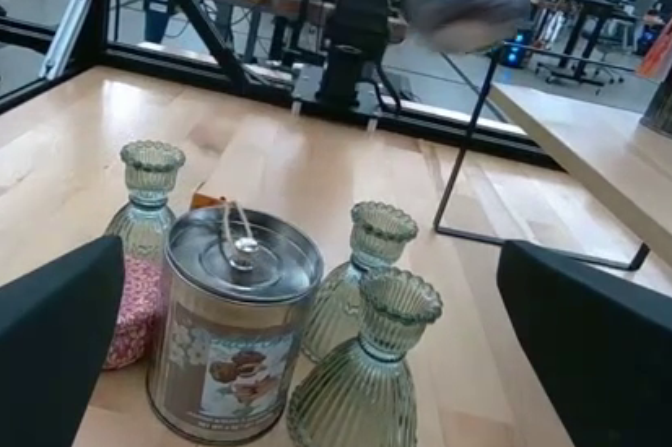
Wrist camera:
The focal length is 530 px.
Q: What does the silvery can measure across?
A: 6.4 cm.
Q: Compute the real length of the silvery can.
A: 11.1 cm.
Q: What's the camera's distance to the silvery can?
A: 21.6 cm.
